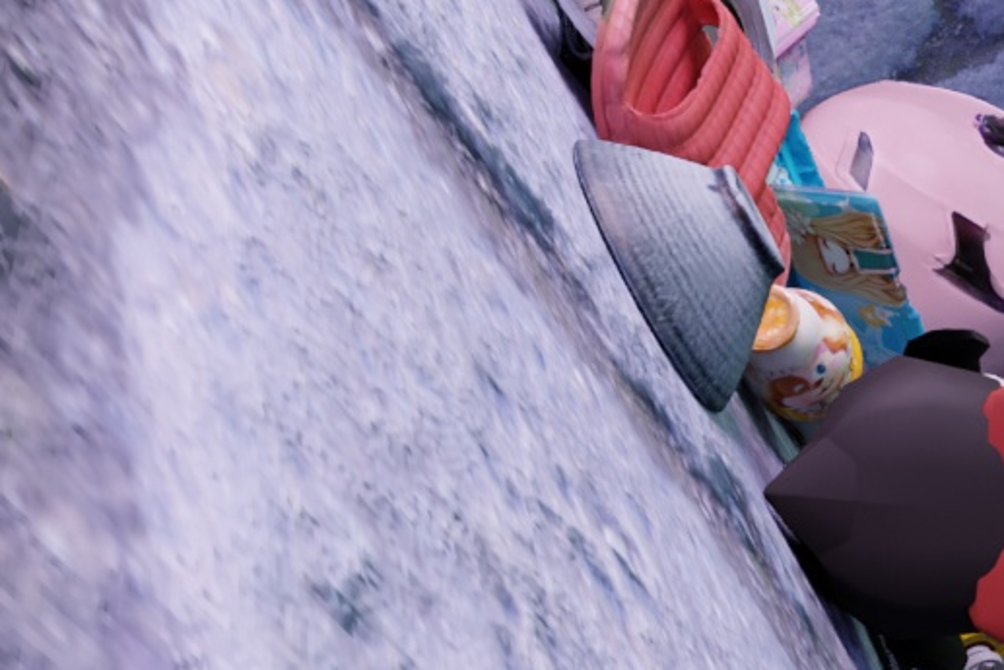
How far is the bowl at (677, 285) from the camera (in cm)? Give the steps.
Opposite edges: (583, 139), (724, 409)
True size ~ 13.6 cm
Size in the image = sqrt((724 - 583)**2 + (409 - 139)**2) = 305 px
Focal length ~ 1780 px
Distance from the camera = focal length * true size / size in the image = 1780 * 13.6 / 305 = 79.4 cm
